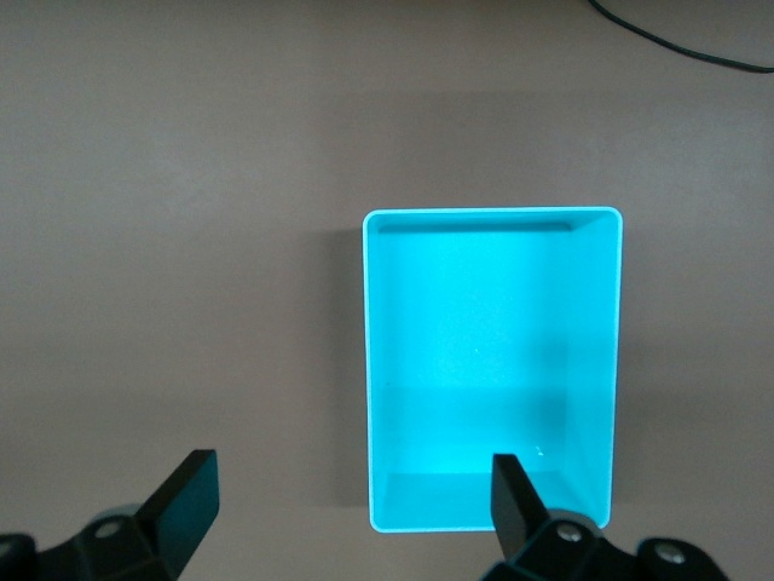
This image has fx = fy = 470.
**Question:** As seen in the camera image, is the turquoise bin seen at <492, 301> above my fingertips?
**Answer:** yes

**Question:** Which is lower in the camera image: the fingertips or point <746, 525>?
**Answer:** point <746, 525>

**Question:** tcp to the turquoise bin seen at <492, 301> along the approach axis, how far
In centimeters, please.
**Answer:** 37.8cm

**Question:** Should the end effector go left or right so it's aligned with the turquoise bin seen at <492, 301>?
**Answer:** right

